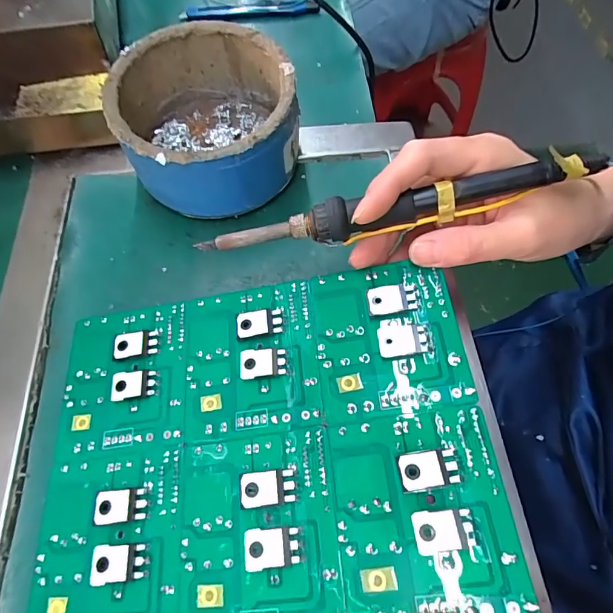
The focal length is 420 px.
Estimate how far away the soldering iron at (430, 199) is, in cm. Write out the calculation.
Edge pixels: (205, 251), (609, 157)
Physical size across the view ≈ 21.3 cm
Apparent size = √((609 - 205)² + (251 - 157)²) = 415 px
Distance = focal length · physical size / apparent size = 420 · 21.3 / 415 = 21.6 cm
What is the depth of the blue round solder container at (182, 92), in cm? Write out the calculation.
Edge pixels: (102, 109), (299, 109)
Physical size across the view ≈ 13.8 cm
Apparent size = 299 - 102 = 197 px
Distance = focal length · physical size / apparent size = 420 · 13.8 / 197 = 29.4 cm
